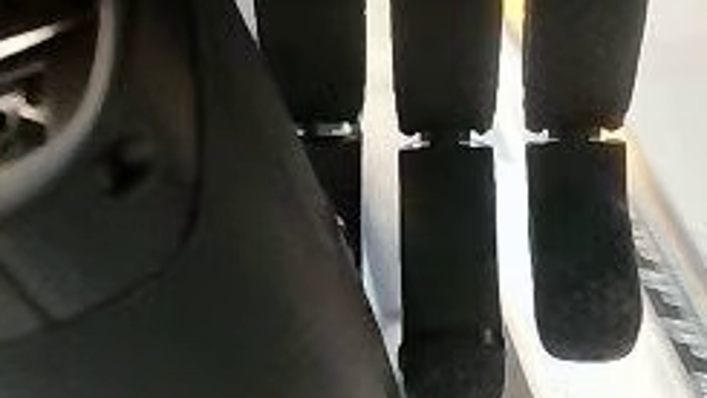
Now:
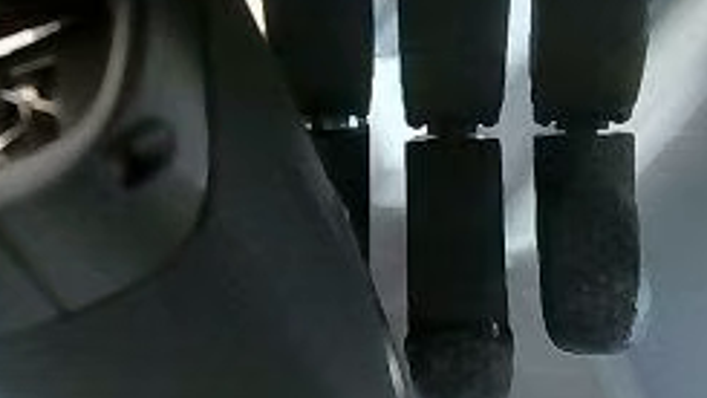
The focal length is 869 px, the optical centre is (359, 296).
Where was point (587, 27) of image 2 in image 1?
on the gripper
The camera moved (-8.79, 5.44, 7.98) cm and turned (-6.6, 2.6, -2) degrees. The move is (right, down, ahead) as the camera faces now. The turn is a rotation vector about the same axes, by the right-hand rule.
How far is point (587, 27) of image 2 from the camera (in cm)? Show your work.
Same point in image 1: it moves with the camera, so can't triangulate
Estimated depth ≈ 12.1 cm
